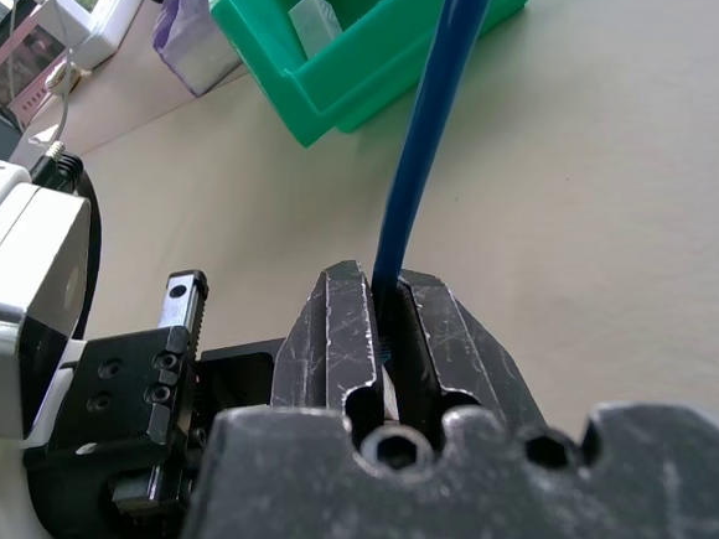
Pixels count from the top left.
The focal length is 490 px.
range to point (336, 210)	22 centimeters.
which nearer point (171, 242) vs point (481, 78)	Point (481, 78).
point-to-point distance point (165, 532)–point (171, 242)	20 centimeters.
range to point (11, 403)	8 centimeters.
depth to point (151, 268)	29 centimeters.
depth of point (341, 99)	21 centimeters.
